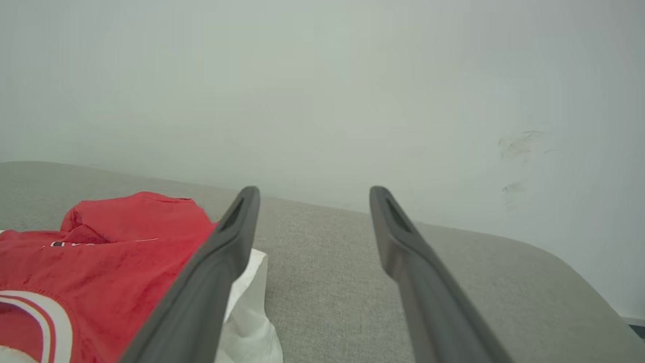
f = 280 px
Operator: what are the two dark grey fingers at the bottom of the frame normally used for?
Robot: gripping and holding objects
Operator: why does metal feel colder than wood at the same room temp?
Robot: Metal conducts heat away from your skin faster than wood does.
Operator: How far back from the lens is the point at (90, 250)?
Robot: 26.5 centimetres
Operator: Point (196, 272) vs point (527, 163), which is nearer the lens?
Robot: point (196, 272)
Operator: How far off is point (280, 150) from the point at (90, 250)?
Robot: 43.2 centimetres
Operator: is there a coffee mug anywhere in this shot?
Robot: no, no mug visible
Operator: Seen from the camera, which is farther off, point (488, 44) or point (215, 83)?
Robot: point (215, 83)
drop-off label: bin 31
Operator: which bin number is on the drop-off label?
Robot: 31
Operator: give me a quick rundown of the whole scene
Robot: Red and white fabric lies bunched up on the left side of a grey surface. Two dark grey gripper fingers reach in from the bottom, and a plain pale wall with a few scuff marks fills the background.
